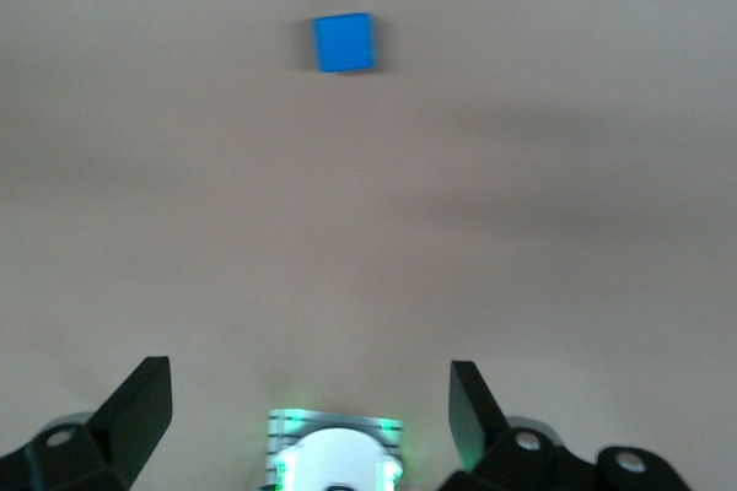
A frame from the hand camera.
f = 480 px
For a straight-on approach to the blue cube at x=344, y=42, shift the end effector 1.1 centimetres right and 17.1 centimetres up.
The depth at the blue cube at x=344, y=42 is 44.1 centimetres.
